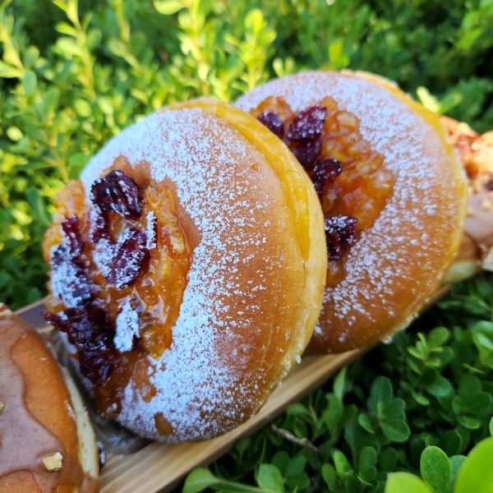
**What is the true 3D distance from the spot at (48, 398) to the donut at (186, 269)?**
5.0 cm

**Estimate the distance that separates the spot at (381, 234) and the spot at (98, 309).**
8.4 cm

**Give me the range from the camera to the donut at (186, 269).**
18.9 cm

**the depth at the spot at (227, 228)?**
18.5 cm

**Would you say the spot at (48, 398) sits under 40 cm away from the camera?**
yes

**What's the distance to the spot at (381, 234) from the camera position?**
20.1 cm

